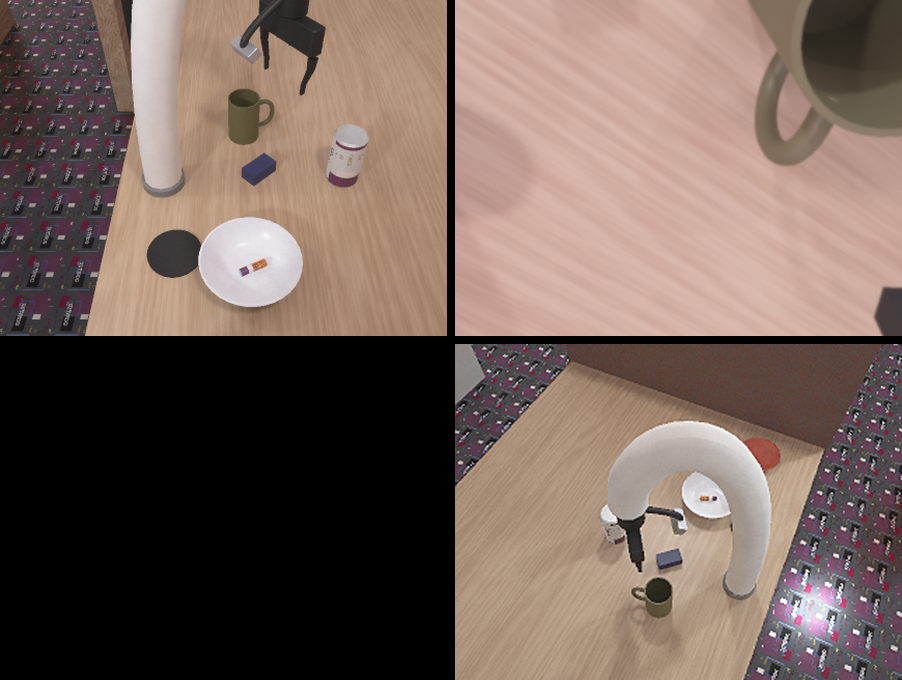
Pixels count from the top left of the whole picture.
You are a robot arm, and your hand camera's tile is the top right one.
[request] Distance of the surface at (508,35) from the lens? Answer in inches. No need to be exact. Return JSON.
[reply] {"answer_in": 11}
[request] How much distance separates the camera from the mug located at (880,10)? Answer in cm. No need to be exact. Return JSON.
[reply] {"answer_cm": 26}
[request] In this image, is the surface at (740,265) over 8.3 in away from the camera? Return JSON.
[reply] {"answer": true}
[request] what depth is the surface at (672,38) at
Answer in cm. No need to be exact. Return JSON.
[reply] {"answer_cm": 28}
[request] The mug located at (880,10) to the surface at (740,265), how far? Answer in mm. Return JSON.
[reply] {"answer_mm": 169}
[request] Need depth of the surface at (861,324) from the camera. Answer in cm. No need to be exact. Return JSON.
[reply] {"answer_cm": 39}
